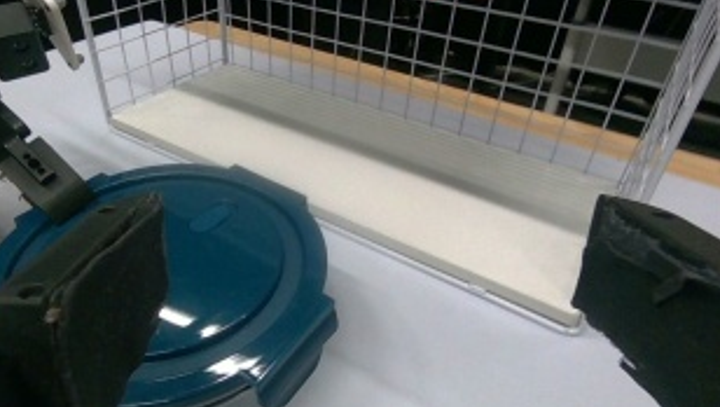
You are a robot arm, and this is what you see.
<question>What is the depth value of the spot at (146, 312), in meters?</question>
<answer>Looks like 0.084 meters.</answer>
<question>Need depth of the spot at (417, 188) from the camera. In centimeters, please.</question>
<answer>Maybe 37.4 centimeters.</answer>
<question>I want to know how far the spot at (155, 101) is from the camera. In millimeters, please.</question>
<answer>455 millimeters.</answer>
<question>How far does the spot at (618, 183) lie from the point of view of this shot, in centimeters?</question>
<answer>39.9 centimeters, roughly.</answer>
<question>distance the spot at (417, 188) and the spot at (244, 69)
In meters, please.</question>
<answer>About 0.260 meters apart.</answer>
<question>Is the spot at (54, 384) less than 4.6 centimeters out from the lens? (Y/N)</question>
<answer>N</answer>
